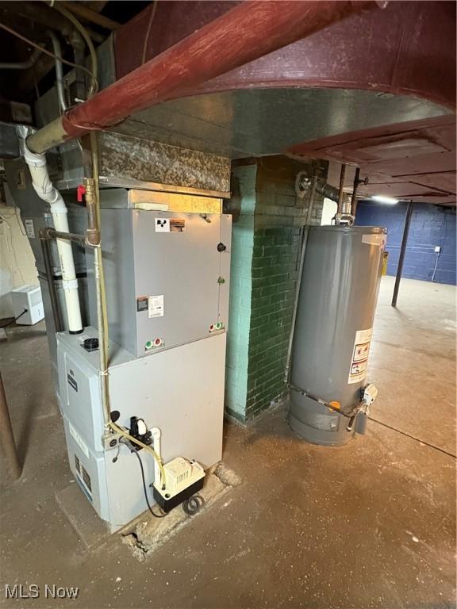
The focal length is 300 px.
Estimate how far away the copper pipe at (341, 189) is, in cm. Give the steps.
Edge pixels: (344, 163), (339, 216)
Real span ≈ 38.0 cm
Span in pixels = √((344 − 339)² + (216 − 163)²) = 53 px
Distance = focal length × real span / span in pixels = 300 × 38.0 / 53 = 215.1 cm
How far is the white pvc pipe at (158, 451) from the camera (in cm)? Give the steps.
Edge pixels: (155, 426), (159, 486)
Real span ≈ 30.8 cm
Span in pixels = √((159 − 155)² + (486 − 426)²) = 60 px
Distance = focal length × real span / span in pixels = 300 × 30.8 / 60 = 154.0 cm
